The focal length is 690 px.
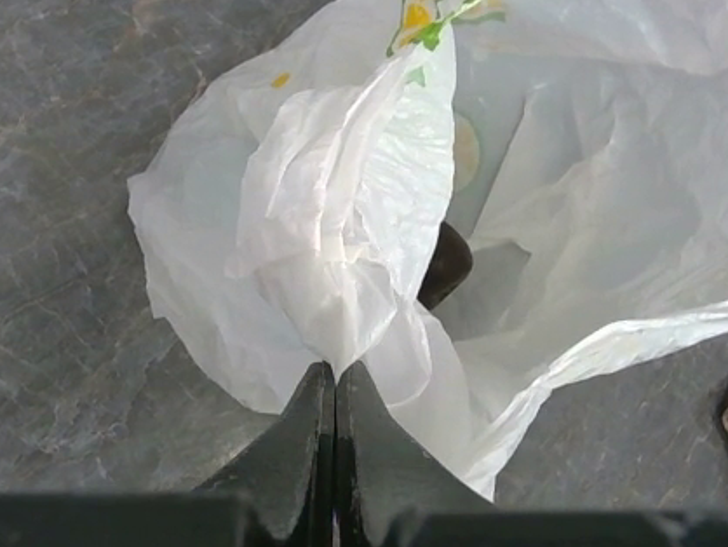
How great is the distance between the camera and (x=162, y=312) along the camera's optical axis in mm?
388

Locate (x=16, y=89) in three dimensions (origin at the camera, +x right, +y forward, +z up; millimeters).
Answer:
(-202, 390, 107)

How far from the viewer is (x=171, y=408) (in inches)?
15.35

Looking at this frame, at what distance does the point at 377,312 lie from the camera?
0.14m

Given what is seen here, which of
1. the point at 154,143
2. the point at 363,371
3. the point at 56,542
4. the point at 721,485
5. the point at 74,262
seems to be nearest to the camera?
the point at 56,542

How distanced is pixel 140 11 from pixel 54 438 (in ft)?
0.88

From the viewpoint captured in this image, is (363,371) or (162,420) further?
(162,420)

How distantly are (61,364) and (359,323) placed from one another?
0.28m

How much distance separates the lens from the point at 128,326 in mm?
389

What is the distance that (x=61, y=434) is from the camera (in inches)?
14.23

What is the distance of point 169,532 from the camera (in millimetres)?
32

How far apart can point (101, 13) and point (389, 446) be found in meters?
0.41

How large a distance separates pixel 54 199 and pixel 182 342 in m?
0.11

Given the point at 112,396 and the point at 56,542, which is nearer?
the point at 56,542

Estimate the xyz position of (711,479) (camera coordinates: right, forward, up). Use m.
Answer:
(0.289, 0.568, -0.172)

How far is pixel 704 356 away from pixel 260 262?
0.55 m

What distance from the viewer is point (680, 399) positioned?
57.2 cm

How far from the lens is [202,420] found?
1.300 feet

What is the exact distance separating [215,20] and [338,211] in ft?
1.17

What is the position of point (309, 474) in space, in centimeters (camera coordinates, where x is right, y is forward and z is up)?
(-0.7, 8.7, -2.6)

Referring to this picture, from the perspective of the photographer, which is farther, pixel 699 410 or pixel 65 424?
pixel 699 410

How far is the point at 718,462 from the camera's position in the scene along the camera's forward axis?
576 mm

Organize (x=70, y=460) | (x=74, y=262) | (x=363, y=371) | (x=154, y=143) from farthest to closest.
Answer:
(x=154, y=143), (x=74, y=262), (x=70, y=460), (x=363, y=371)
